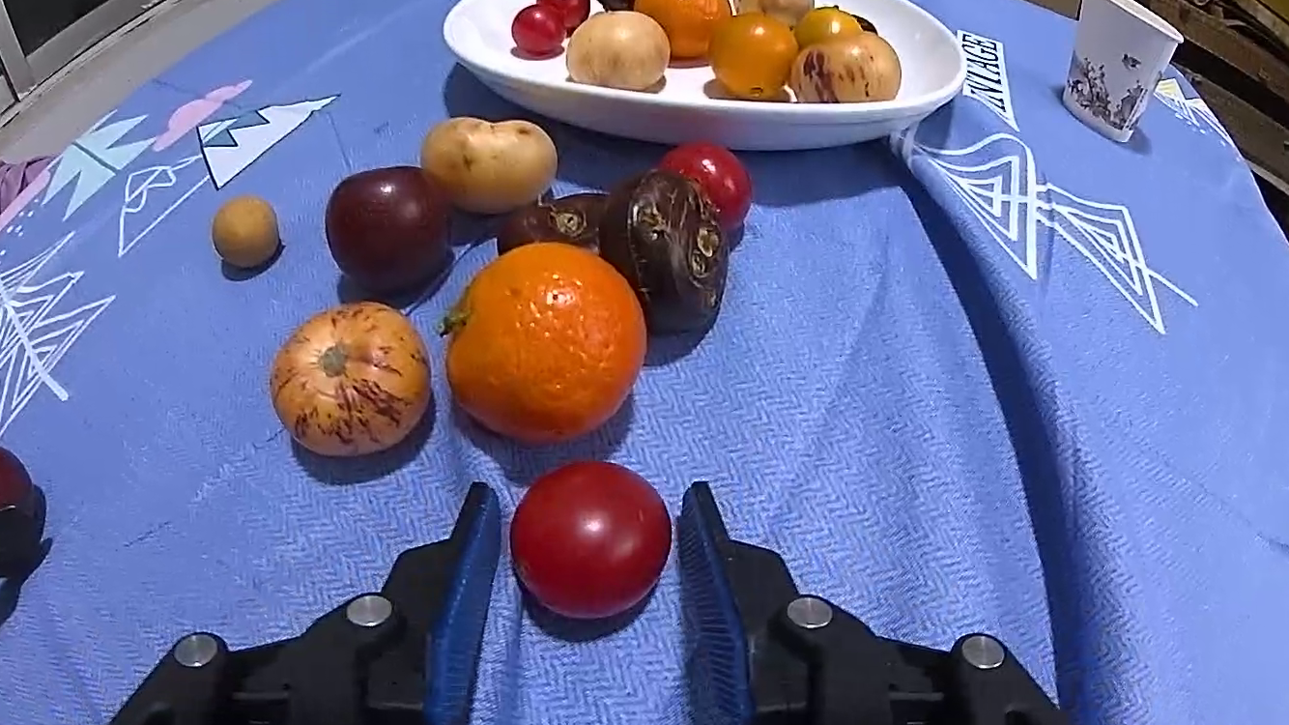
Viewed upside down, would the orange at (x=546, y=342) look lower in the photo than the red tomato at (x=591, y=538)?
yes

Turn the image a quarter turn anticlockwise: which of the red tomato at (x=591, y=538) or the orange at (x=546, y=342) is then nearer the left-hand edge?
the orange

